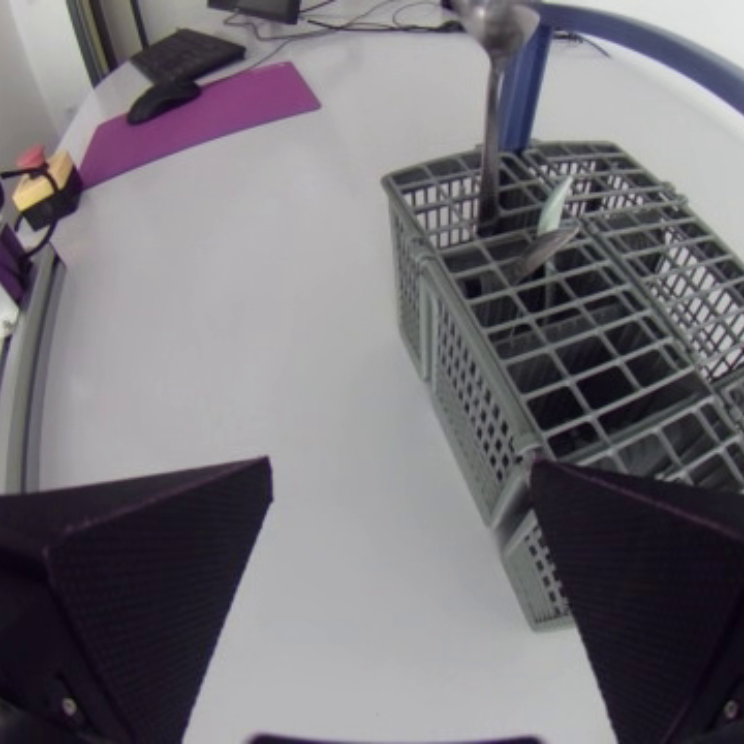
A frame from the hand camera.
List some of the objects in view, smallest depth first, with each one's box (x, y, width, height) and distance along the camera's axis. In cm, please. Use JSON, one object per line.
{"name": "black computer mouse", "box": [126, 81, 74, 43], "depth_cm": 56.8}
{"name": "purple mouse pad", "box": [79, 62, 241, 126], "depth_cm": 58.5}
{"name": "black keyboard", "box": [130, 29, 116, 56], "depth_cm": 72.5}

